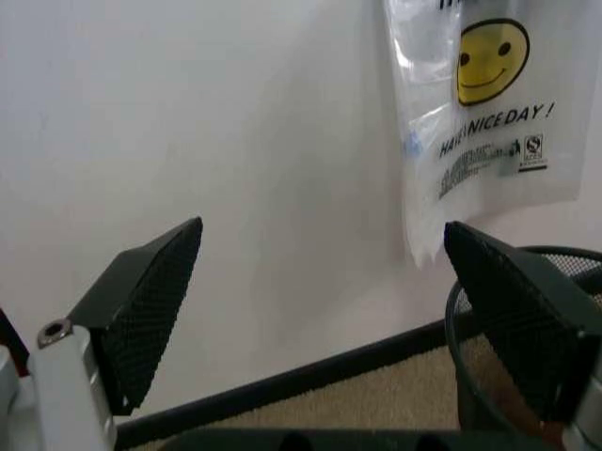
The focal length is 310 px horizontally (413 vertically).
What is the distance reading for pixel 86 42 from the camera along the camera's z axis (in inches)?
15.49

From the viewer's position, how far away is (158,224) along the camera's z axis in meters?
0.486

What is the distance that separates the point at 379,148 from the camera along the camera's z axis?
49.3 centimetres

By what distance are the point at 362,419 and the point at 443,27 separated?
49.8 centimetres

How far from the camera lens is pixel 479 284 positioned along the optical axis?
102 mm

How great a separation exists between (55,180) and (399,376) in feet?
2.103

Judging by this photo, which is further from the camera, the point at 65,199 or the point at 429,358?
the point at 429,358

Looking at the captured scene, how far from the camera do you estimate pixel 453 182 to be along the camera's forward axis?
48.2 centimetres

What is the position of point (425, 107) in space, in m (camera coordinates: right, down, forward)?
(0.165, -0.118, 0.400)

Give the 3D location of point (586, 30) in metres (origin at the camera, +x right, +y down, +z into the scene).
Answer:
(0.379, -0.196, 0.405)

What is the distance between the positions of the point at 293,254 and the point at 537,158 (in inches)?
15.86

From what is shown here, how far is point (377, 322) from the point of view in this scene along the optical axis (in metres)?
0.606

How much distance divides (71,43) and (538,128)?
66.1cm

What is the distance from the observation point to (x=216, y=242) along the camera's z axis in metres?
0.509

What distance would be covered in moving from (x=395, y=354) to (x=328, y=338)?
143mm

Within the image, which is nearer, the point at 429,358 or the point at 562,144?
the point at 562,144

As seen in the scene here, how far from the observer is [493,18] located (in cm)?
42.1

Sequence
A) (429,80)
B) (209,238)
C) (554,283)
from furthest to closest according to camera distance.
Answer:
(209,238) → (429,80) → (554,283)

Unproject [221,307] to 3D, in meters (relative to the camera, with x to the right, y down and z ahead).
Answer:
(-0.140, 0.107, 0.550)

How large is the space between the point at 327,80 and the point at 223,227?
0.238 m

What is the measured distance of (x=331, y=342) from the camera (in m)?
0.608

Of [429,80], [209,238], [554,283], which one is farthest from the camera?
[209,238]
